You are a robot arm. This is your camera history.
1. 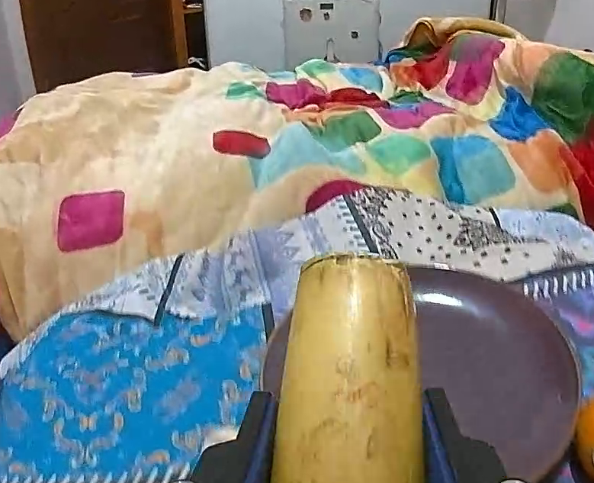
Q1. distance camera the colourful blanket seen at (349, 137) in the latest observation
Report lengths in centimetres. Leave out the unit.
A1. 68.7

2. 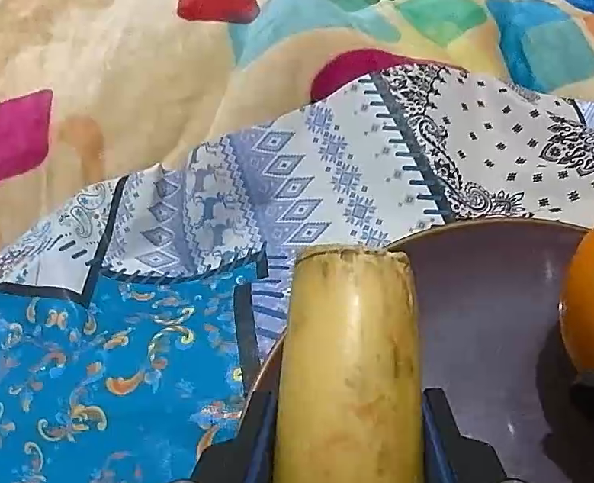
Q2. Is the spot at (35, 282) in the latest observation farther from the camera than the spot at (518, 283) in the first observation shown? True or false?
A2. false

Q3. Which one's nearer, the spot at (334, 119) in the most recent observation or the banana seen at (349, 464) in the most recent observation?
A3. banana seen at (349, 464) in the most recent observation

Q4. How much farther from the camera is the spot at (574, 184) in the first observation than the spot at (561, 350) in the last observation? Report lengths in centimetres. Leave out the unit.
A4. 43.1

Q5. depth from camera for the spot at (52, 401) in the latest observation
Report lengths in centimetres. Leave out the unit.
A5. 15.9

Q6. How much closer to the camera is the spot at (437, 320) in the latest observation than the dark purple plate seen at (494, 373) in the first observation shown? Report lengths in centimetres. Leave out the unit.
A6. 10.6

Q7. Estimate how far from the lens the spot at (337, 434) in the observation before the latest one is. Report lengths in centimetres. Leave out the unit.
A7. 8.8

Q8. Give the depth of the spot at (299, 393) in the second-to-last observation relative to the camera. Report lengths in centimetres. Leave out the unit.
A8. 9.7

